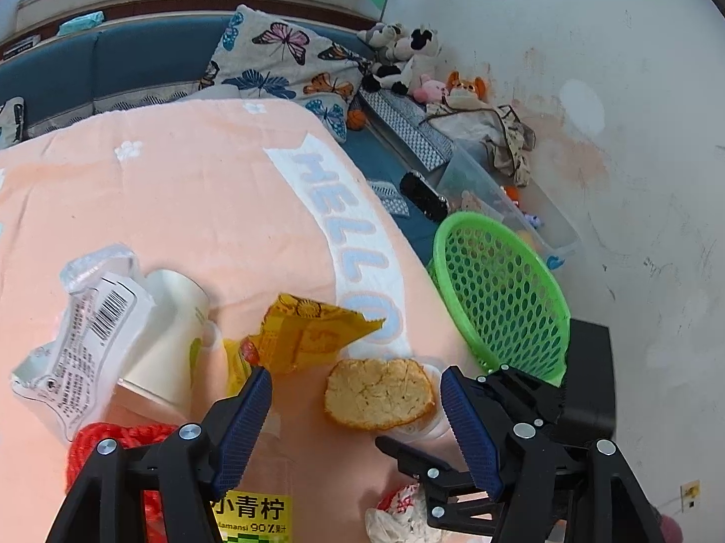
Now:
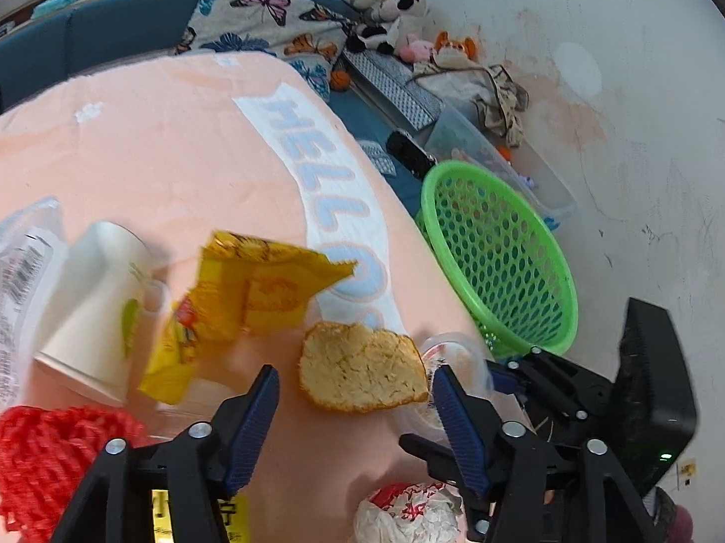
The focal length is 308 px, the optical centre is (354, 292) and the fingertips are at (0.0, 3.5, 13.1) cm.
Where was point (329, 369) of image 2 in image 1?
[352, 397]
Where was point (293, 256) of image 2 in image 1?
[339, 315]
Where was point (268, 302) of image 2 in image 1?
[315, 347]
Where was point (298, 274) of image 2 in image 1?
[340, 327]
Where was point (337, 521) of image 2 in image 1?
[358, 518]
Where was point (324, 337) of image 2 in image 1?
[345, 372]
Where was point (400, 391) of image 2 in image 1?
[415, 407]
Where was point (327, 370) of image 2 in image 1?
[351, 398]
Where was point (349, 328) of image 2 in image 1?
[364, 362]
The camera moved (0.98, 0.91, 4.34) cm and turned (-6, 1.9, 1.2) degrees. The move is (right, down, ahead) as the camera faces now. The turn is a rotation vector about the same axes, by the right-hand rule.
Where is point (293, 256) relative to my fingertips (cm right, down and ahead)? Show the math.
Match in image 1: (339, 315)
Lens distortion: small
Without the rotation = (339, 315) rotated by (6, -1.9, -1.2) degrees = (329, 283)
Parallax in x = 329 - 293 = 36 px
Pixels from centre = 329 - 354 = -25 px
Depth = (focal length · move right - pixels from centre · move ahead) / parallax = (308 · 0.98 - (-25) · 4.34) / 36 = (301.84 - (-108.5)) / 36 = 410.34 / 36 = 11.4 cm
Right of the camera = (x - centre x) · depth / focal length = (293 - 354) · 11.4 / 308 = -2.3 cm
Down from the camera = (y - centre y) · depth / focal length = (256 - 292) · 11.4 / 308 = -1.3 cm
Offset = (right, down, depth) - fingertips = (-2.3, -1.3, 11.4) - (0.0, 3.5, 13.1) = (-2.3, -4.8, -1.7) cm
Would closing now pinch that exact spot? no
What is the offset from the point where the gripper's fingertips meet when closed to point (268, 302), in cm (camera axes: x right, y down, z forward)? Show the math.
Match in image 1: (315, 347)
Lens distortion: small
Without the rotation = (315, 347) rotated by (6, -1.9, -1.2) degrees = (306, 315)
Parallax in x = 306 - 268 = 38 px
Pixels from centre = 306 - 354 = -48 px
Depth = (focal length · move right - pixels from centre · move ahead) / parallax = (308 · 0.98 - (-48) · 4.34) / 38 = (301.84 - (-208.32)) / 38 = 510.16 / 38 = 13.4 cm
Right of the camera = (x - centre x) · depth / focal length = (268 - 354) · 13.4 / 308 = -3.7 cm
Down from the camera = (y - centre y) · depth / focal length = (302 - 292) · 13.4 / 308 = 0.4 cm
Offset = (right, down, depth) - fingertips = (-3.7, 0.4, 13.4) - (0.0, 3.5, 13.1) = (-3.7, -3.1, 0.3) cm
Would closing now pinch that exact spot? no
